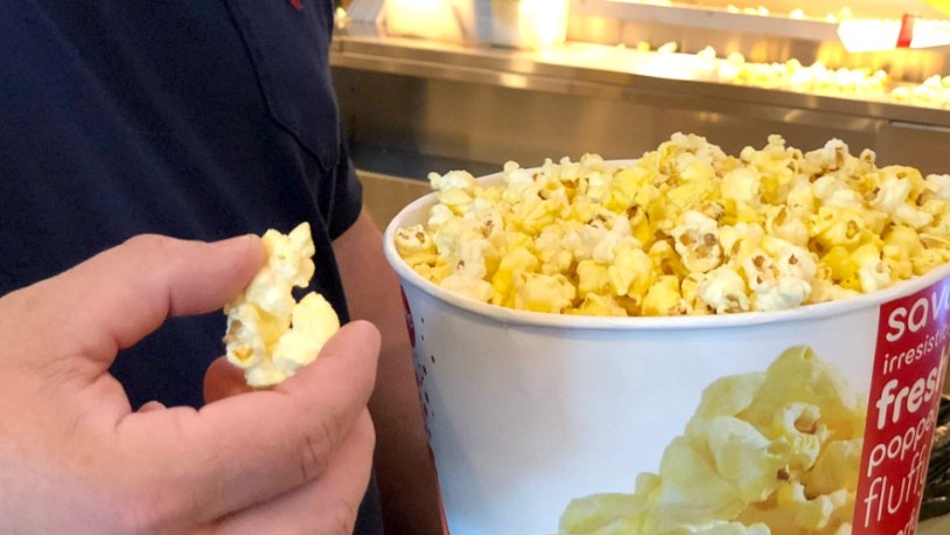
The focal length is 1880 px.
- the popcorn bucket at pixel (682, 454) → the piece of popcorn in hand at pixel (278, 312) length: 5.9 inches
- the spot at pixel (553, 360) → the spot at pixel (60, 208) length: 10.4 inches
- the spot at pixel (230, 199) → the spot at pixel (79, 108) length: 3.4 inches
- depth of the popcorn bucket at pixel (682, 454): 26.3 inches
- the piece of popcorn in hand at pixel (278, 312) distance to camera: 24.8 inches
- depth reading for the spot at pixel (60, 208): 31.6 inches
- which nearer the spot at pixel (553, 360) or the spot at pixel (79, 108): the spot at pixel (553, 360)
